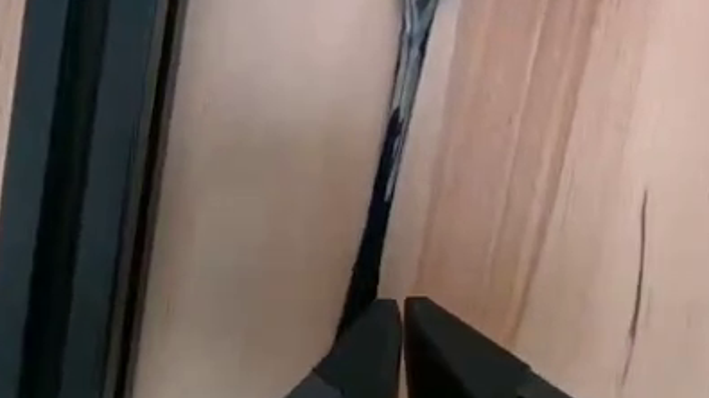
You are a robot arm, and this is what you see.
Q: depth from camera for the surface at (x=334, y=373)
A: 0.073m
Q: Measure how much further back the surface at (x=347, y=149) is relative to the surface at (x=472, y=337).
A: 0.024m
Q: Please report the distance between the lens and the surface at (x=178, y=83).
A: 0.107m
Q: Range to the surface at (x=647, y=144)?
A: 0.114m
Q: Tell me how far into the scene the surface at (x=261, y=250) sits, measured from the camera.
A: 0.109m
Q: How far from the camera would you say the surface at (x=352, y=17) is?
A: 0.108m
